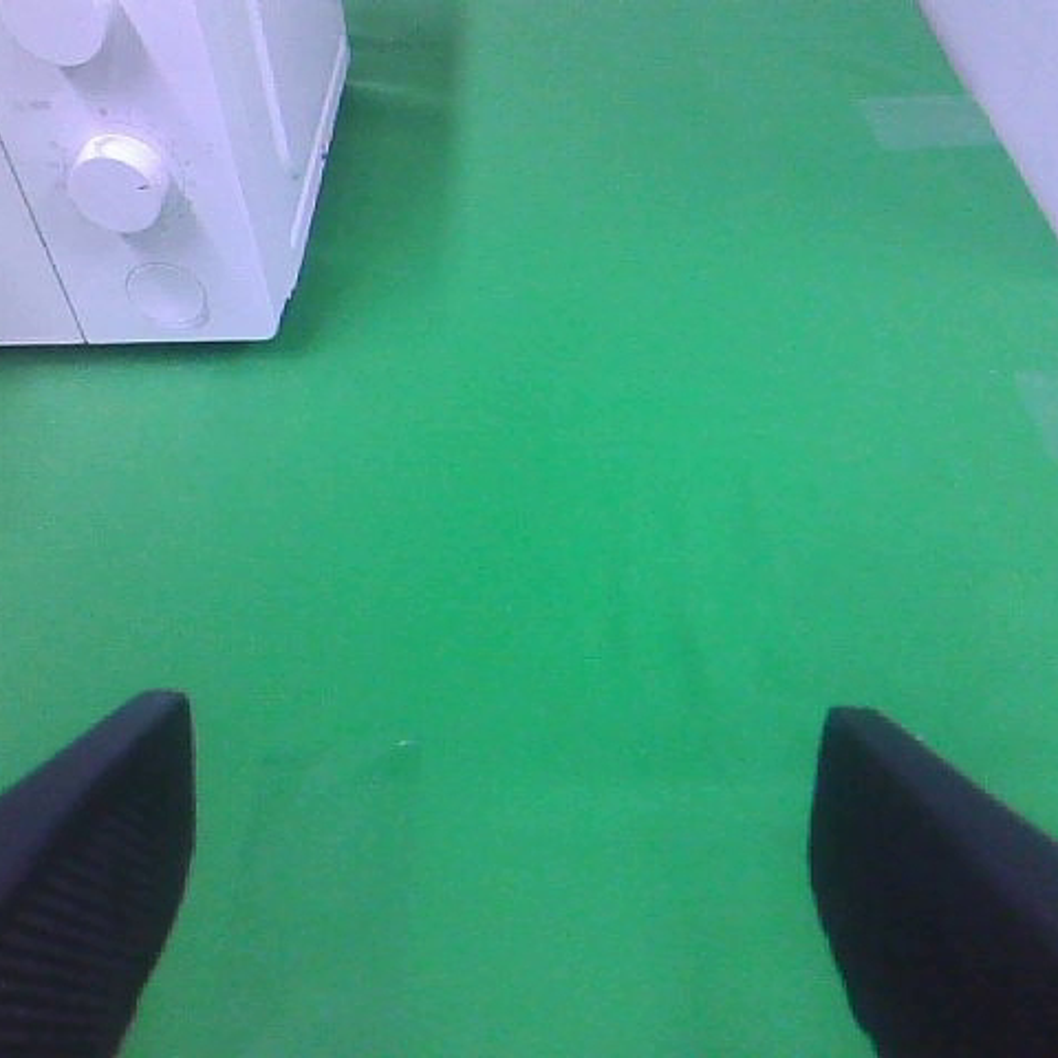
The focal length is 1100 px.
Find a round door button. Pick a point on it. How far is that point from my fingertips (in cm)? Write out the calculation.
Where the fingertips would meet: at (516, 776), depth ~ 12.0 cm
Round door button: at (120, 177), depth ~ 43.6 cm
Forward = object depth - fingertip depth = 43.6 - 12.0 = 31.6 cm
Right of the fingertips ~ -15.5 cm
Down from the fingertips ~ -15.4 cm
Total distance = sqrt(forward**2 + right**2 + down**2) = sqrt(31.6**2 + (-15.5)**2 + (-15.4)**2) = 38.4 cm
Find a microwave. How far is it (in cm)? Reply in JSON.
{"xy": [40, 170], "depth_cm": 45.2}
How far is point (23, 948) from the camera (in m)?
0.074
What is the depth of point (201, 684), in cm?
41.5
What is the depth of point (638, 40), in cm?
73.6
